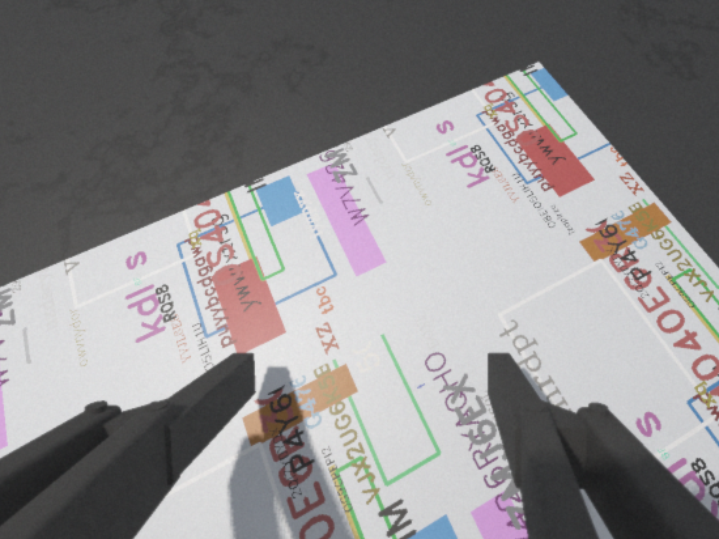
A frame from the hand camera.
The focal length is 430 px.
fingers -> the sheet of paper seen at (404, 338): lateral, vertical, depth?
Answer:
1.1 cm to the right / 0.5 cm up / 2.2 cm forward.
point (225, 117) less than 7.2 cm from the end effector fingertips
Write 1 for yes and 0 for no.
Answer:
0
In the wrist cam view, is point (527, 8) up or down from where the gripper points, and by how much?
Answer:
17.1 cm up.
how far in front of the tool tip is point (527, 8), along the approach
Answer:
11.7 cm.
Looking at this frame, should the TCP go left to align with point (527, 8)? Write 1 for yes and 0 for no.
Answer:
0
